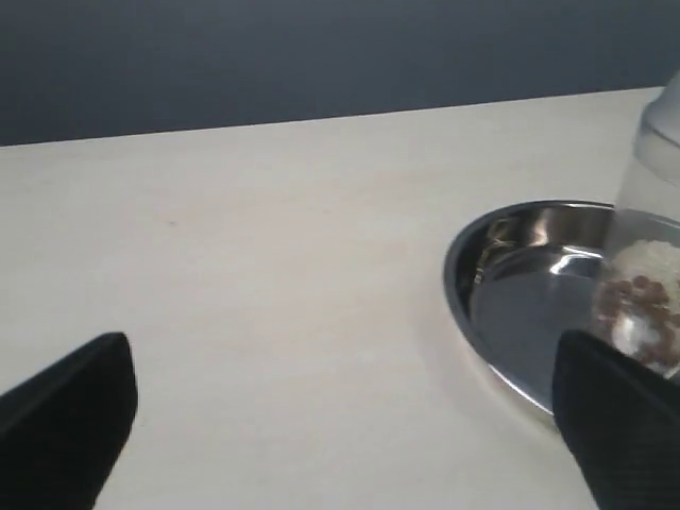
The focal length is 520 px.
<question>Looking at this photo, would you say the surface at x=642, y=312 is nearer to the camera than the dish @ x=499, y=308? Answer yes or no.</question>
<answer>yes</answer>
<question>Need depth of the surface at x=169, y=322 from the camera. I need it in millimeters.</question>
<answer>361 mm</answer>
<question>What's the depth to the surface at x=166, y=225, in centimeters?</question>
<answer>45.7 cm</answer>
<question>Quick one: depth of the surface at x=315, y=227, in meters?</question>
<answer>0.460 m</answer>
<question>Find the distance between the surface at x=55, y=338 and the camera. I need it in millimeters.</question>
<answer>349 mm</answer>
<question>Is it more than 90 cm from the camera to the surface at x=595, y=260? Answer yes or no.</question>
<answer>no</answer>
